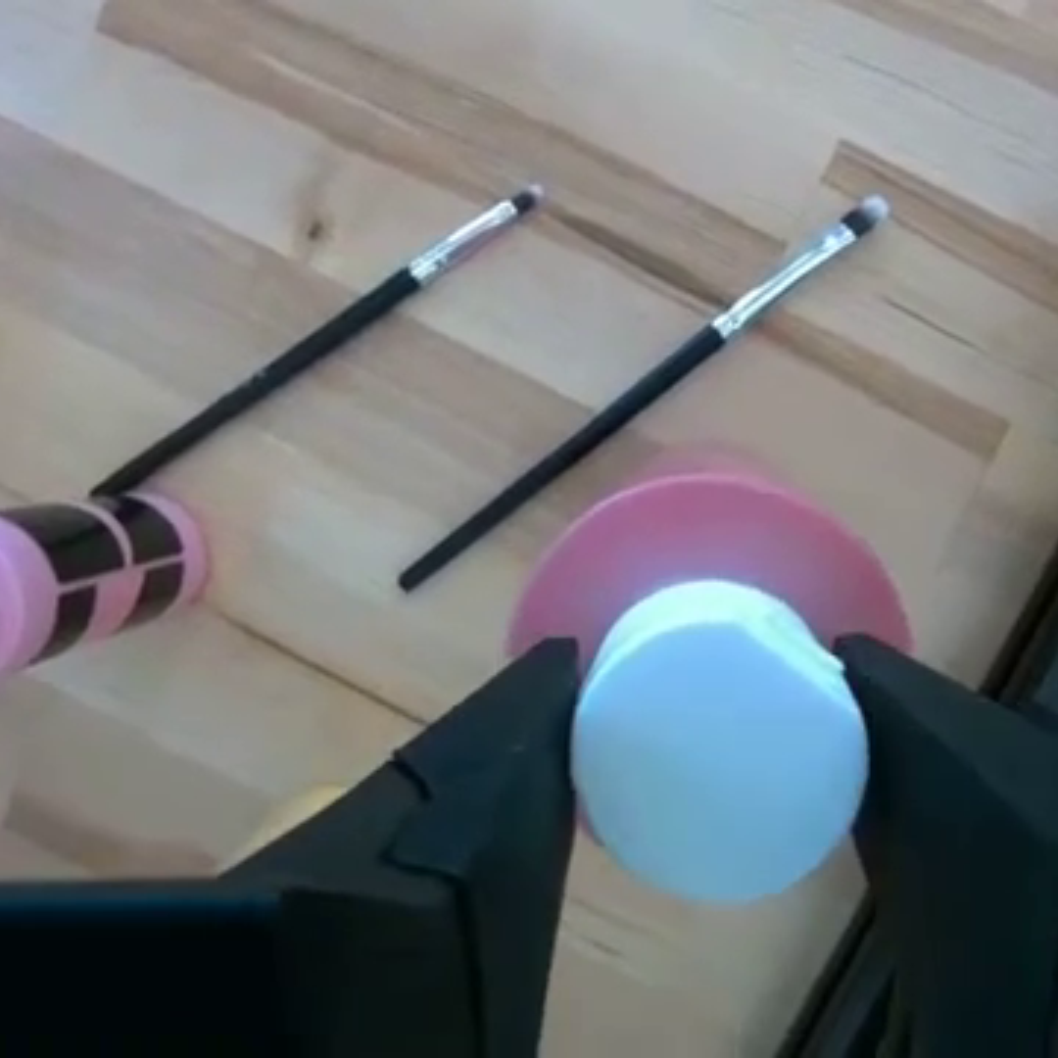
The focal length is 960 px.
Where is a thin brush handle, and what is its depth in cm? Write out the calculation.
Location: (709, 339)
Edge pixels: (404, 586), (717, 333)
Span in the image = √((717 − 404)² + (586 − 333)²) = 402 px
Real span ≈ 10.3 cm
Distance from the camera = focal length × real span / span in the image = 960 × 10.3 / 402 = 24.6 cm
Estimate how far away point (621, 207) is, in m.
0.240
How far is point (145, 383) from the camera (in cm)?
25.0
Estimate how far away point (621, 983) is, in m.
0.261
